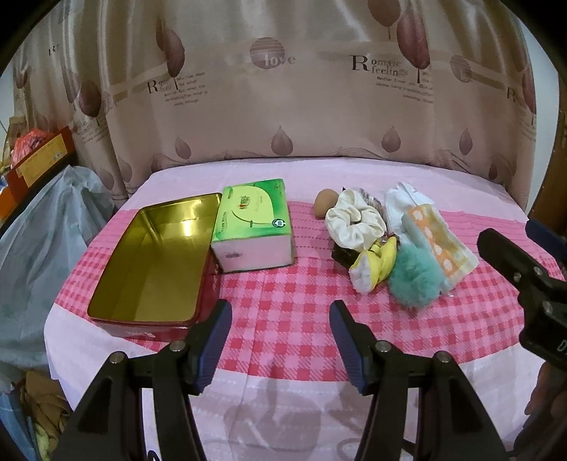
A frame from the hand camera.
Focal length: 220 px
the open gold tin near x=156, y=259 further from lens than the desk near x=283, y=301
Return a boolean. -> true
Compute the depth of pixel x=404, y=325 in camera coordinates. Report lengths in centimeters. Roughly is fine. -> 21
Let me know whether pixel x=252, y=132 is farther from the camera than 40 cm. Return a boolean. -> true
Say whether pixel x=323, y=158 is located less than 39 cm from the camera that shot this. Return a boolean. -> false
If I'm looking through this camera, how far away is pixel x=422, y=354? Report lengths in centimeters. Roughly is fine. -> 18
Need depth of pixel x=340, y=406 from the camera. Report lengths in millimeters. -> 157
